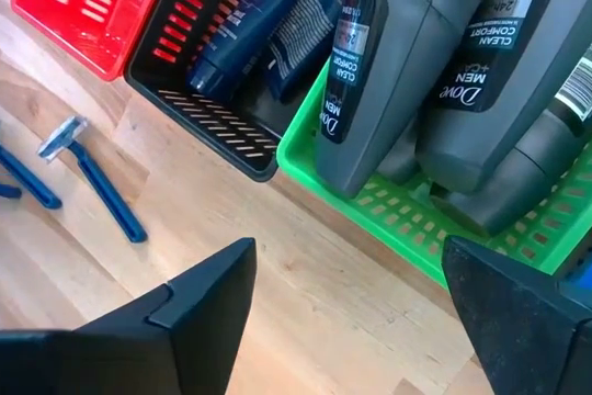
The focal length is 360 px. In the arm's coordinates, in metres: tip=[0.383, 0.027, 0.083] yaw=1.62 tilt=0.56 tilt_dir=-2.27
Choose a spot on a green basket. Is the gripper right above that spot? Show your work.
Green basket: pixel (435, 235)
Spot straight below the gripper: (386, 247)
Error right in the image ≈ 0.014 m
Error up in the image ≈ 0.002 m
Image right, in the arm's axes = (cos(yaw), sin(yaw)) = (cos(1.62), sin(1.62)) = (-0.049, 0.999)
Image up, in the arm's axes = (-sin(yaw), cos(yaw)) = (-0.999, -0.049)
Move = error right * image right + error up * image up = 0.014 * (-0.049, 0.999) + 0.002 * (-0.999, -0.049) = (-0.003, 0.014) m
New position = tip + move = (0.383, 0.027) + (-0.003, 0.014) = (0.380, 0.041) m
Distance to move = sqrt((-0.003)^2 + 0.014^2) = 0.014 m
Lined up (within 0.02 m)? 0.014 < 0.02, so yes
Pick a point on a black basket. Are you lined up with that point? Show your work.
Black basket: pixel (211, 126)
Spot straight below the gripper: (386, 247)
Error right in the image ≈ -0.096 m
Error up in the image ≈ 0.057 m
Image right, in the arm's axes = (cos(yaw), sin(yaw)) = (cos(1.62), sin(1.62)) = (-0.049, 0.999)
Image up, in the arm's axes = (-sin(yaw), cos(yaw)) = (-0.999, -0.049)
Move = error right * image right + error up * image up = -0.096 * (-0.049, 0.999) + 0.057 * (-0.999, -0.049) = (-0.052, -0.099) m
New position = tip + move = (0.383, 0.027) + (-0.052, -0.099) = (0.331, -0.072) m
Distance to move = sqrt((-0.052)^2 + (-0.099)^2) = 0.112 m
Lined up (within 0.02 m)? 0.112 >= 0.02, so no
